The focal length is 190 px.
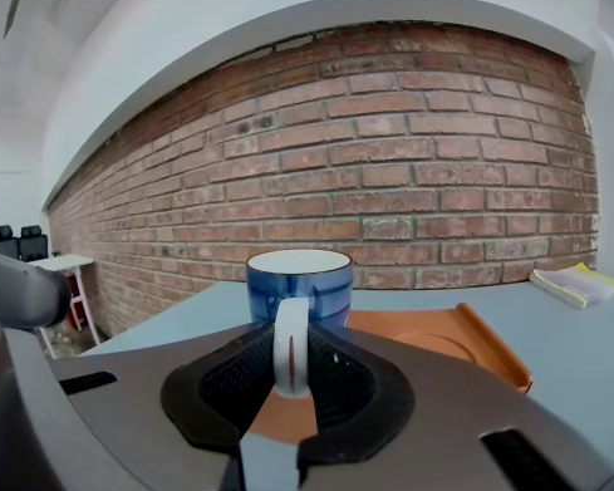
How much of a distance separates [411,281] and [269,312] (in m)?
0.399

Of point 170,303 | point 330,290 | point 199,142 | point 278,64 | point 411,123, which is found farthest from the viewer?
point 170,303

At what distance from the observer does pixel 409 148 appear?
1.192ft

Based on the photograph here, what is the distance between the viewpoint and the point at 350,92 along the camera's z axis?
0.366 meters

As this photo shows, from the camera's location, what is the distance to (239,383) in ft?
0.229

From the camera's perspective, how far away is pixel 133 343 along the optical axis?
226mm

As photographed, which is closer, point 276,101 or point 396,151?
point 396,151

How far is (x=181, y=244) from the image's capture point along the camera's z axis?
56.4 centimetres

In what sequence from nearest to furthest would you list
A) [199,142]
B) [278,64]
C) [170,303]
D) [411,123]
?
[411,123]
[278,64]
[199,142]
[170,303]

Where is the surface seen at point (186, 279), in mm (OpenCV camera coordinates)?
(-417, 125, 584)

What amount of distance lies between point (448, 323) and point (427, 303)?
202mm

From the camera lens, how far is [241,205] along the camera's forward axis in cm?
48.2

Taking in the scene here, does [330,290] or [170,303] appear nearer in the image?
[330,290]

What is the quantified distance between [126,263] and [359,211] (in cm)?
104.6

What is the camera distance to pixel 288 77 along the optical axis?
1.270 feet

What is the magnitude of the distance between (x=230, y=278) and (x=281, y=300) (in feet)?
1.550

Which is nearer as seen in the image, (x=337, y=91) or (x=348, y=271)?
(x=348, y=271)

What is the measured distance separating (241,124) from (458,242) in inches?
24.30

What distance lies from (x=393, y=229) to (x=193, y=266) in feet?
1.956

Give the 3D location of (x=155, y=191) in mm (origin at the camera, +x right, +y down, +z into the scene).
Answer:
(-564, -196, 562)

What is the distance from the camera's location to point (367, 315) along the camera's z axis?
210 millimetres

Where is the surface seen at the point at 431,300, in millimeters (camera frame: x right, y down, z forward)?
(259, 117, 359)

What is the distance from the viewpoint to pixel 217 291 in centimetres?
46.0
